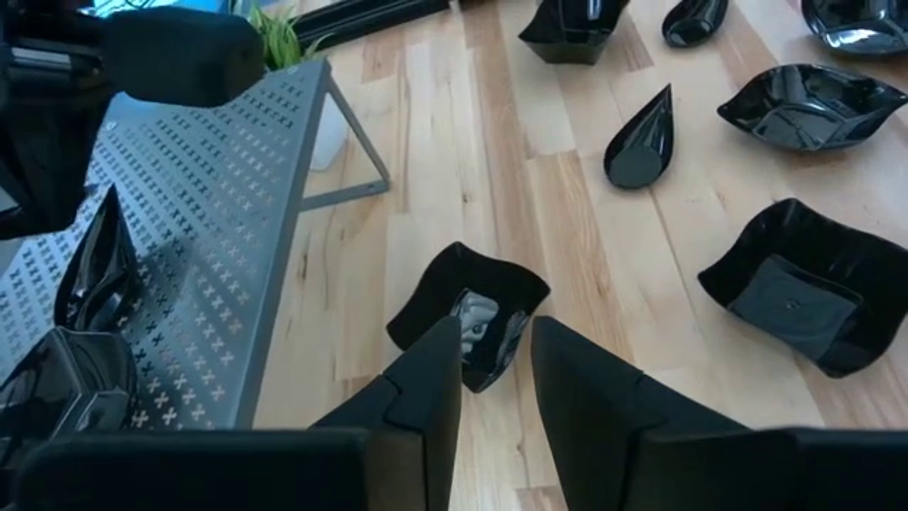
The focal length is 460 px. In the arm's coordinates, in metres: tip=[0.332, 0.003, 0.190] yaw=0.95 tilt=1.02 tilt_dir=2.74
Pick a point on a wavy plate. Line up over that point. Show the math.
Wavy plate: pixel (470, 307)
Going straight down, the gripper lands at: (593, 487)
Error right in the image ≈ -0.066 m
Error up in the image ≈ 0.123 m
Image right, in the arm's axes = (cos(yaw), sin(yaw)) = (cos(0.95), sin(0.95)) = (0.582, 0.813)
Image up, in the arm's axes = (-sin(yaw), cos(yaw)) = (-0.813, 0.582)
Move = error right · image right + error up · image up = -0.066 · (0.582, 0.813) + 0.123 · (-0.813, 0.582) = (-0.138, 0.018) m
Target = tip + move = (0.332, 0.003) + (-0.138, 0.018) = (0.194, 0.021) m
Distance to move = √((-0.138)² + 0.018²) = 0.139 m
Lined up before the move (within 0.02 m)? 0.139 ≥ 0.02, so no
